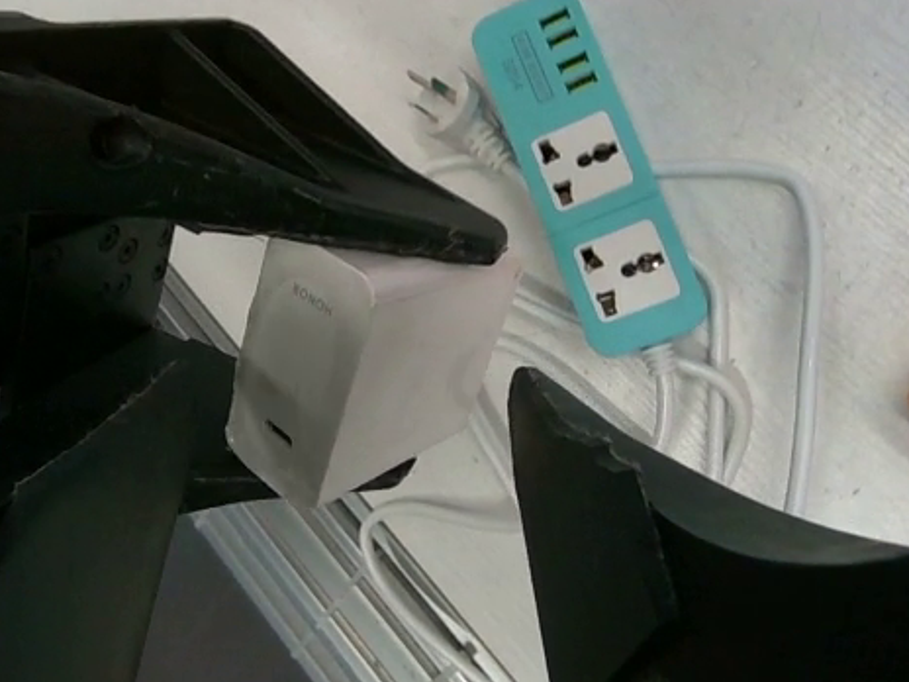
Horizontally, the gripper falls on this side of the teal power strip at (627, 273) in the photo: left
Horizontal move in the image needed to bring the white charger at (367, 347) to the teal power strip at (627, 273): right.
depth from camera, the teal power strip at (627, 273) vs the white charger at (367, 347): farther
